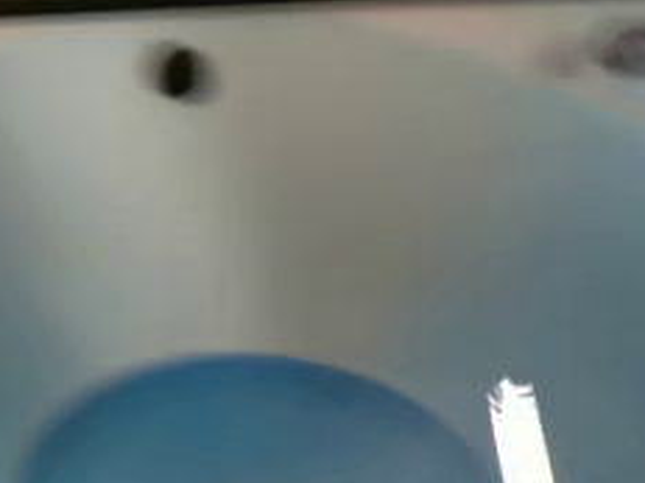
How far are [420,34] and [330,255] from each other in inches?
0.71

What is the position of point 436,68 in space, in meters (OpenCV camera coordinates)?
(0.008, -0.012, 0.062)

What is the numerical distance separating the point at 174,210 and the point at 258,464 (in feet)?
0.083

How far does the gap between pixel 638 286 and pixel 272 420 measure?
32 mm

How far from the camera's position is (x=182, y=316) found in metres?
0.074

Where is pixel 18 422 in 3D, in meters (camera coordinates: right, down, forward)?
(-0.027, 0.016, 0.080)

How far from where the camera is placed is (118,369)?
77 mm

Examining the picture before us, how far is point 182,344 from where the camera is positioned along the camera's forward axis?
0.075 meters

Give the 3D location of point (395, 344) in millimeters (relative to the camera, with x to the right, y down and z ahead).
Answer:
(6, 8, 73)

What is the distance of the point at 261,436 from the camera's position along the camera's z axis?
0.258 ft

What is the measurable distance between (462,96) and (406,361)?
0.074ft

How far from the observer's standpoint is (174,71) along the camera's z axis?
64mm

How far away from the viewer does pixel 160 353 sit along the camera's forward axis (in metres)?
0.076

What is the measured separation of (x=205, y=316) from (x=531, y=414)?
0.028 meters

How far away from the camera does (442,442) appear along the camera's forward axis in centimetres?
7.7

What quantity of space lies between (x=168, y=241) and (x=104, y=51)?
1.5 centimetres

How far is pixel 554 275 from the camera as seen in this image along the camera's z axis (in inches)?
2.71

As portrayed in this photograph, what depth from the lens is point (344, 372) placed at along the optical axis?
7.5 centimetres
